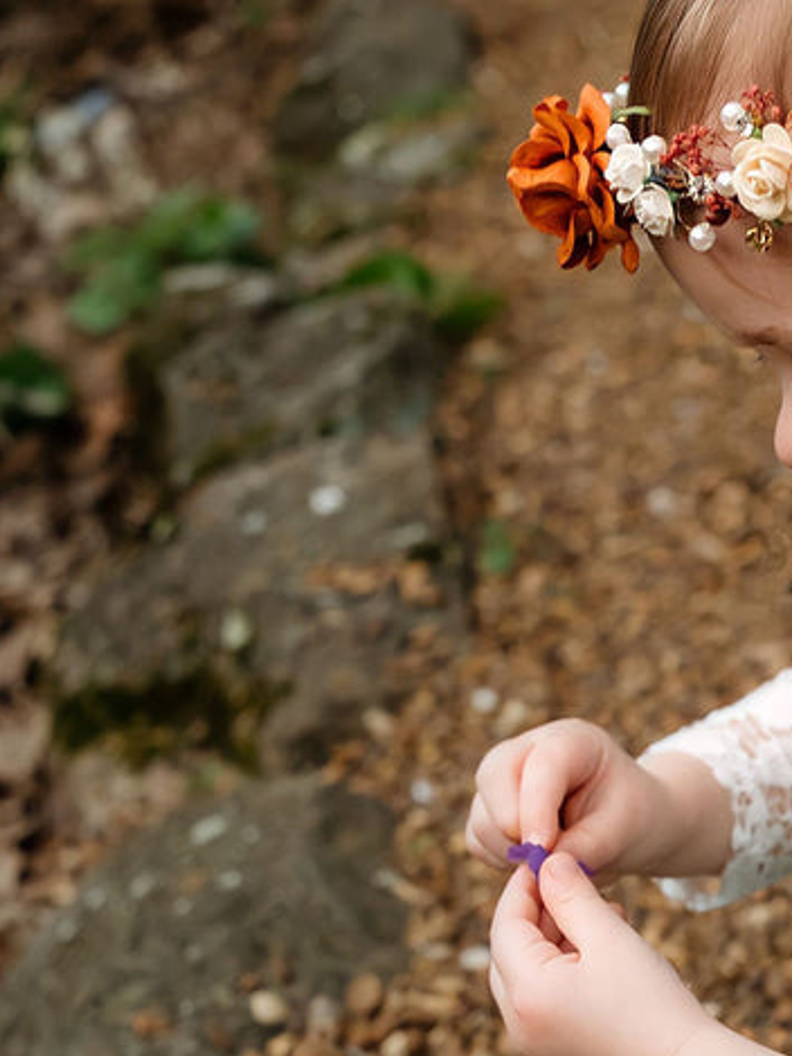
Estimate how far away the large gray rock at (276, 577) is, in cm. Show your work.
Edge pixels: (69, 616), (439, 616)
Actual size: about 16.7 cm
Size in pixels = 439 - 69 = 370 px
Focal length: about 2990 px
Depth = focal length * actual size / size in pixels = 2990 * 16.7 / 370 = 135.0 cm
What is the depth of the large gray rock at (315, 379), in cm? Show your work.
Edge pixels: (162, 427), (433, 346)
Actual size: about 14.4 cm
Size in pixels = sqrt((433 - 162)^2 + (427 - 346)^2) = 283 px
Depth = focal length * actual size / size in pixels = 2990 * 14.4 / 283 = 152.1 cm
